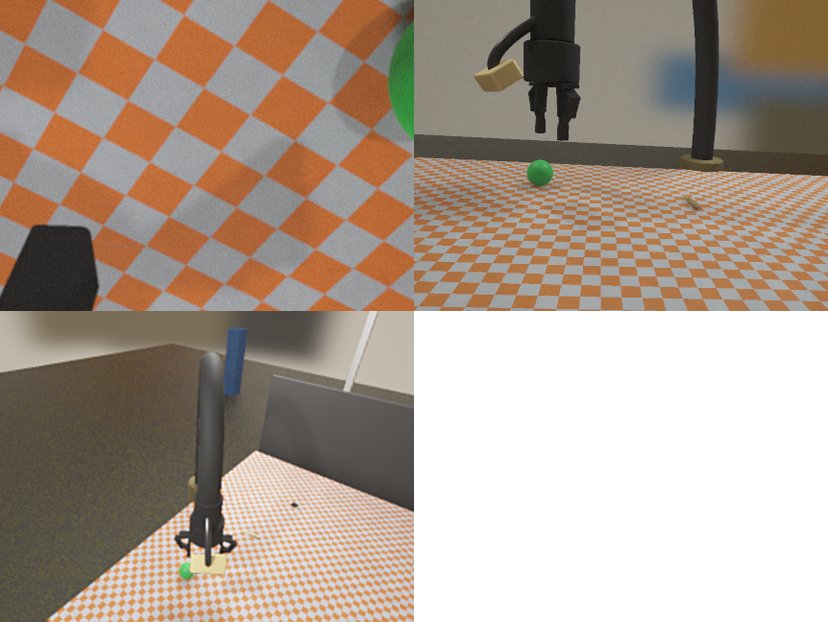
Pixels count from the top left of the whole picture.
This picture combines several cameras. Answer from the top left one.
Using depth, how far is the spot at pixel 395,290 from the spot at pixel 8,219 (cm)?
Somewhere around 13 cm.

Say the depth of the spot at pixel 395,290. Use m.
Close to 0.21 m.

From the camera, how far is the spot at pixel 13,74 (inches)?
Depth: 7 in.

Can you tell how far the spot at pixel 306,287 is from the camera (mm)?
Approximately 214 mm.

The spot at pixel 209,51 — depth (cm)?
It's roughly 16 cm from the lens.

